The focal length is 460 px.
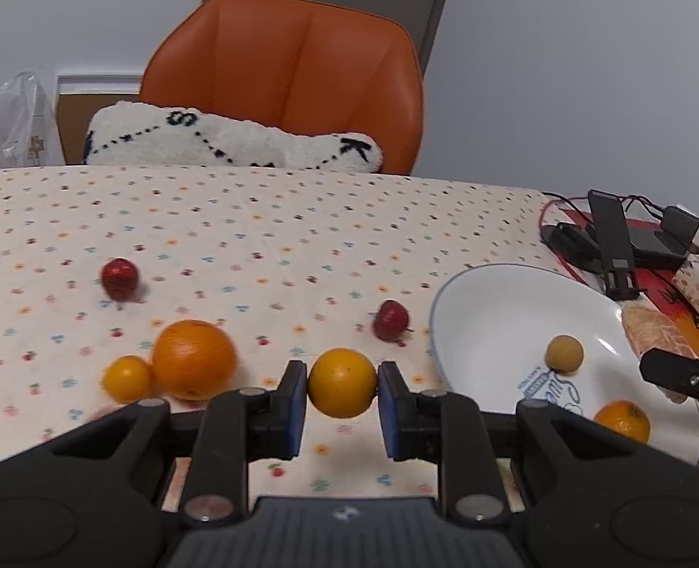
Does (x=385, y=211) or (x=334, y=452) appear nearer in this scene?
(x=334, y=452)

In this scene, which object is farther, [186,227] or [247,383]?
[186,227]

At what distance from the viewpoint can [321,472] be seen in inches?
8.37

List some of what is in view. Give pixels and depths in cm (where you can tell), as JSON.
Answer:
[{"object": "orange chair", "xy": [288, 66], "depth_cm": 73.0}, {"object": "white cushion", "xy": [232, 140], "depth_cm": 66.5}, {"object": "white plate", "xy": [488, 308], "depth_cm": 31.7}, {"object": "mandarin", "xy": [622, 423]}, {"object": "brown round fruit", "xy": [564, 352], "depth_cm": 29.0}]

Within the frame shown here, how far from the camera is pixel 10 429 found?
0.177m

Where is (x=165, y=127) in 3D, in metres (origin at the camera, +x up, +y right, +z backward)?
(0.236, -0.280, -0.636)

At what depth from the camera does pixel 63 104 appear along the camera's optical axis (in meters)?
1.249

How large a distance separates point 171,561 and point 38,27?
172.6cm

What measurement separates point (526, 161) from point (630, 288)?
0.925 meters

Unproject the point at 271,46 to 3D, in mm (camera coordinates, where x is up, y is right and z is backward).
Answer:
(406, -133, -710)

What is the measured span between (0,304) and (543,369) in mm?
366

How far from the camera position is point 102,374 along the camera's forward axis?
0.223 metres

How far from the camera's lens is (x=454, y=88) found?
153.5 cm

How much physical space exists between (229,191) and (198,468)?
0.367 metres

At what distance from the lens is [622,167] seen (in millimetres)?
936

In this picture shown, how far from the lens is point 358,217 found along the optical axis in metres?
0.424

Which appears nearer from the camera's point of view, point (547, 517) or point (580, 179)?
point (547, 517)

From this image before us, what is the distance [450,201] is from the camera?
19.69 inches
